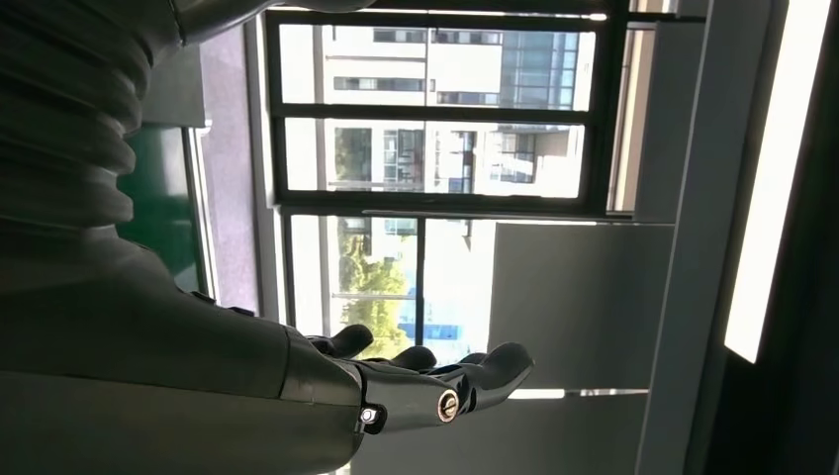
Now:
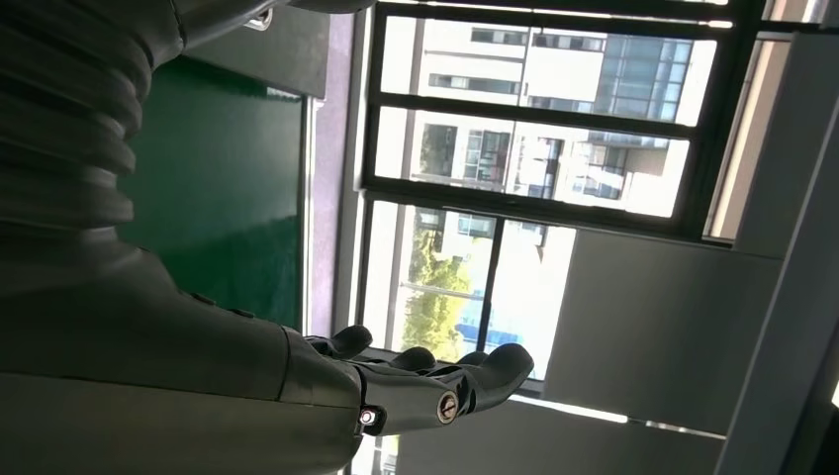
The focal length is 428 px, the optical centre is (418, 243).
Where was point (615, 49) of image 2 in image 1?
[512, 41]
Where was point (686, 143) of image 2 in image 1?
[582, 128]
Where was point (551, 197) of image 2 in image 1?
[470, 188]
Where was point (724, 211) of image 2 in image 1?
[623, 185]
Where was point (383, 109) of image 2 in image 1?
[288, 120]
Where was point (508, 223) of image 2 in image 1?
[430, 220]
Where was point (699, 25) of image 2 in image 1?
[582, 18]
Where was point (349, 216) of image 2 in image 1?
[266, 234]
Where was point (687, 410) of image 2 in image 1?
[612, 373]
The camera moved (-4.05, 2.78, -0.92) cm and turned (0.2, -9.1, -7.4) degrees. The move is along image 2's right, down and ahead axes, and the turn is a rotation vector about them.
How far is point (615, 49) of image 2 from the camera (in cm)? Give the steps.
Same point in image 1: (512, 41)
Lens distortion: small
Corrected for the turn = (512, 41) rotated by (-0.2, 9.1, 7.4) degrees = (613, 51)
Parallax in x = 613 − 615 = -2 px, too small to triangulate
Depth by eye ≈ 225.6 cm
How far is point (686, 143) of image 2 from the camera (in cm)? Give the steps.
Same point in image 1: (582, 128)
Lens distortion: small
Corrected for the turn = (582, 128) rotated by (-0.2, 9.1, 7.4) degrees = (680, 149)
Parallax in x = 680 − 686 = -6 px, too small to triangulate
Depth by eye ≈ 226.8 cm
